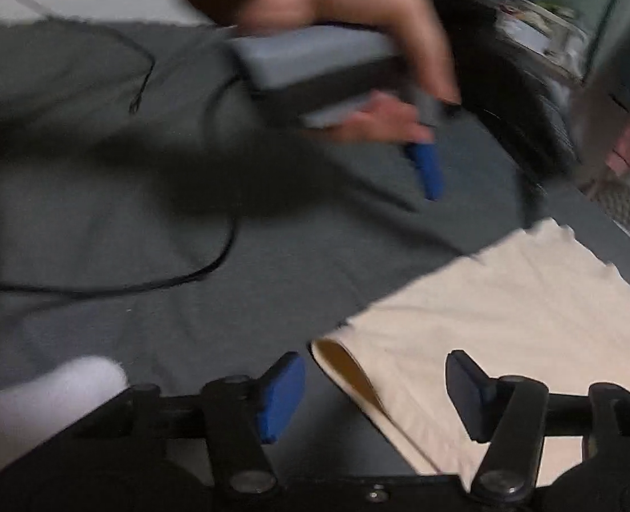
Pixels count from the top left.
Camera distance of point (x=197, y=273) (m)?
0.212 metres
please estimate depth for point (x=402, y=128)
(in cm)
18.4 centimetres
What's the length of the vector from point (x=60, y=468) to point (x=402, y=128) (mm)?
180 millimetres
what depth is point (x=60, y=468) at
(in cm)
5.4 centimetres
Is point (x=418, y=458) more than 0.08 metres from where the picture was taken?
Yes
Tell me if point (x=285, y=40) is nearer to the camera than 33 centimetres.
Yes
